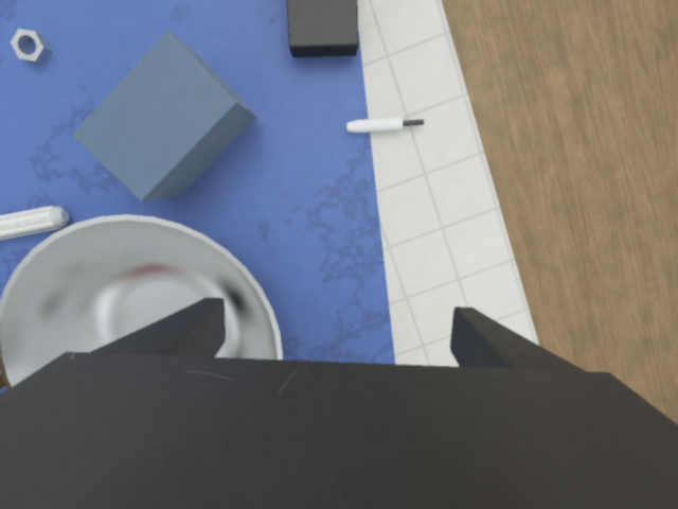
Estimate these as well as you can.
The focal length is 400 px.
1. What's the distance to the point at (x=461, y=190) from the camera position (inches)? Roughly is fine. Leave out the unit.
10
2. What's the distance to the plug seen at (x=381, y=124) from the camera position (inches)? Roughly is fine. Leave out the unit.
10
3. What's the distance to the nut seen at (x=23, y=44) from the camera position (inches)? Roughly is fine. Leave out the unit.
9
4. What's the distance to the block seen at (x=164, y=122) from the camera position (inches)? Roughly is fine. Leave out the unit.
8
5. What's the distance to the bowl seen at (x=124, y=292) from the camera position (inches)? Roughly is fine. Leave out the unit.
11
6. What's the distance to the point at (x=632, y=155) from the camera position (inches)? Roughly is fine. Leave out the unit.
41
